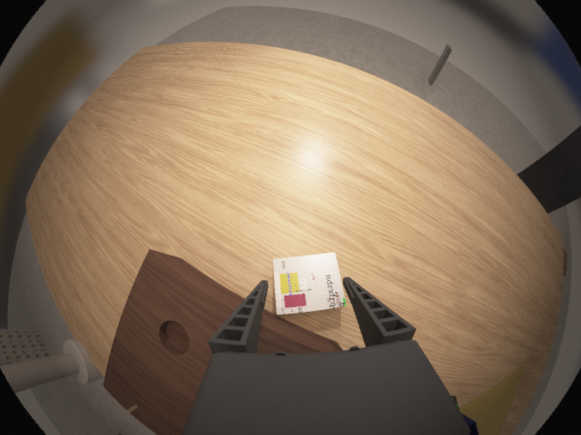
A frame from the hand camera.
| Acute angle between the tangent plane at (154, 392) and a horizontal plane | 0 degrees |
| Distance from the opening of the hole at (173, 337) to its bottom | 1.4 cm |
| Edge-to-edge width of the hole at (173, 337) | 3.4 cm |
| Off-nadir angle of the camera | 18 degrees |
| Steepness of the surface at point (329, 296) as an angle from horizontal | 19 degrees |
